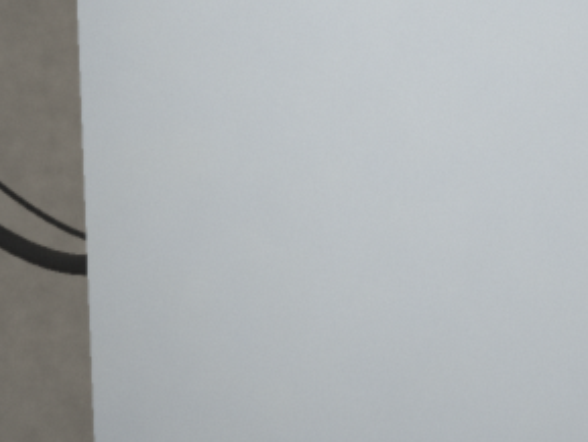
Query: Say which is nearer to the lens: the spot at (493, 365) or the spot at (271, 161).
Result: The spot at (493, 365)
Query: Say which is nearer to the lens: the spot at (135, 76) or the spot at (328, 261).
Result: The spot at (328, 261)
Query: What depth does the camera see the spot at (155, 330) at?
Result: 0.584 meters
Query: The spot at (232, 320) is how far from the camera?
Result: 0.544 meters
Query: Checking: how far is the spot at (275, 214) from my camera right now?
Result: 0.523 meters
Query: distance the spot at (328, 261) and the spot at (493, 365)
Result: 0.084 meters
